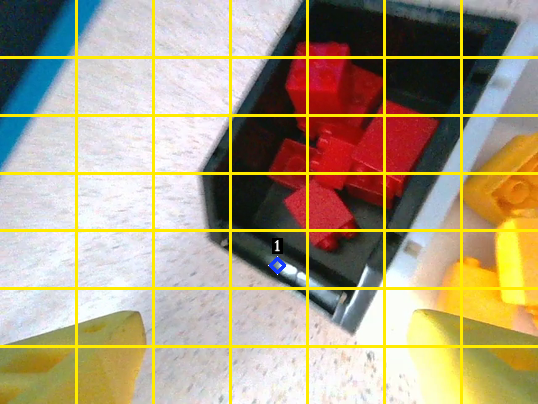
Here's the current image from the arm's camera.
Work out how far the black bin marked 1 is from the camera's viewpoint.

21.3 cm

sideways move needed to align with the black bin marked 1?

right 0.3 cm

